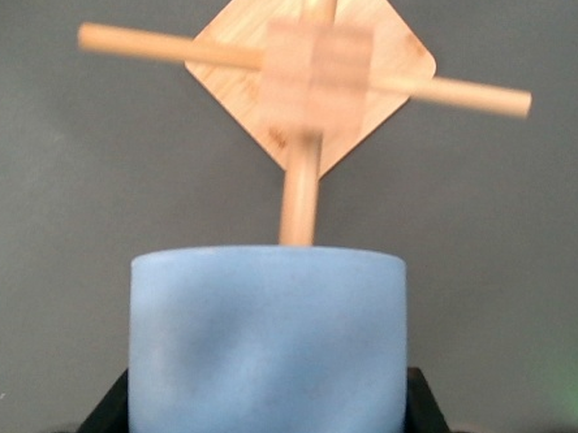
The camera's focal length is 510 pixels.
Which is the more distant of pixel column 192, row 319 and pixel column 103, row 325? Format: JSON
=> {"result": "pixel column 103, row 325"}
